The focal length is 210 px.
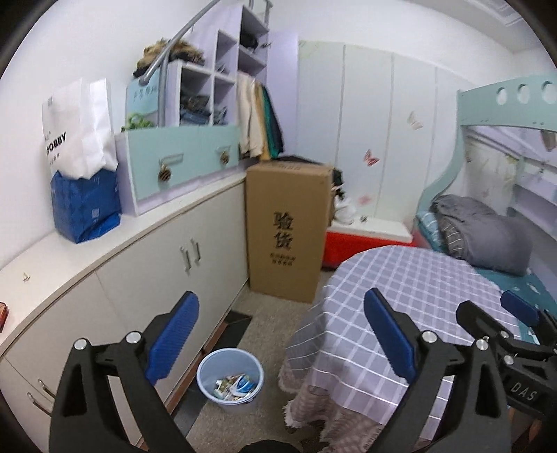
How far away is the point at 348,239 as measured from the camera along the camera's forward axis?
1.48 metres

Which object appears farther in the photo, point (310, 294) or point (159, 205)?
point (310, 294)

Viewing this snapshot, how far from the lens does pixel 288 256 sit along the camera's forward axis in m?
1.25

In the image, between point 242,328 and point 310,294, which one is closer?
point 242,328

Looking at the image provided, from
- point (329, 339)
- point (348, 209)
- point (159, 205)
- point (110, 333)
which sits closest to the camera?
point (329, 339)

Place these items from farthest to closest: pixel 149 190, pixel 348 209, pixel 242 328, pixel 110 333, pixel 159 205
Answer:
pixel 348 209
pixel 242 328
pixel 159 205
pixel 149 190
pixel 110 333

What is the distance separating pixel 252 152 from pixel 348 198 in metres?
0.81

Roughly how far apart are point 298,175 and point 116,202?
81.5cm

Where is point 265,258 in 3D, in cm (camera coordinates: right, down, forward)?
(-9.3, 15.5, 129.6)

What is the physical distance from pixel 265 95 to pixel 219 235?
0.97m

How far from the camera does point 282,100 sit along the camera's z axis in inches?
56.21

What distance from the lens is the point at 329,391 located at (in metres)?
0.28

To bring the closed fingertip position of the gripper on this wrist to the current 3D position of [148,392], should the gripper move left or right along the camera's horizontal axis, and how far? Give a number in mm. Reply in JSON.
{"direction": "left", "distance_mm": 43}

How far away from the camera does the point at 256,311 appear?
127.3 centimetres

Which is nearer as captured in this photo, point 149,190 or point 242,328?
point 149,190

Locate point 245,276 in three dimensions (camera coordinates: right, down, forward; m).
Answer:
(-0.233, 0.292, 1.402)

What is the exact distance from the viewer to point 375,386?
0.23 metres

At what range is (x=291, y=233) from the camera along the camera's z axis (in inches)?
46.33

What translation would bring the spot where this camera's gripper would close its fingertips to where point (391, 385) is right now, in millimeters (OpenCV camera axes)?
(167, 195, 98)

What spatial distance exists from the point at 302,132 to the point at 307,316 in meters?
1.47

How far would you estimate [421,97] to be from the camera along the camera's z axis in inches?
45.83

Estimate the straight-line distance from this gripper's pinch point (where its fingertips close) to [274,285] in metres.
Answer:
1.27

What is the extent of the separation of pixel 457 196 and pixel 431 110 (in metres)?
0.73

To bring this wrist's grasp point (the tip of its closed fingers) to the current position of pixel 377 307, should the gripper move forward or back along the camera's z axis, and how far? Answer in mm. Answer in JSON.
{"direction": "back", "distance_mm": 33}

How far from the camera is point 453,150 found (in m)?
1.24

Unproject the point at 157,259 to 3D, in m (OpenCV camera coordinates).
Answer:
(-0.394, 0.085, 0.605)

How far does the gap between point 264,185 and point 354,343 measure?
3.001ft
